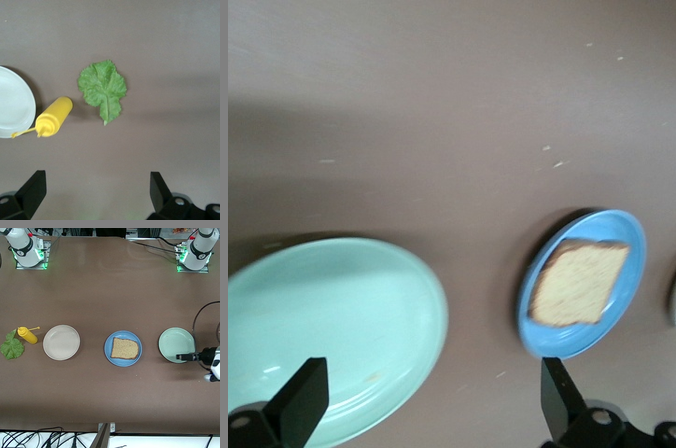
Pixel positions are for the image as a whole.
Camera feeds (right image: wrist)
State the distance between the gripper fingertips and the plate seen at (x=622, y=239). ~34.0 cm
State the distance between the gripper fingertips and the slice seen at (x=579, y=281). ~28.1 cm
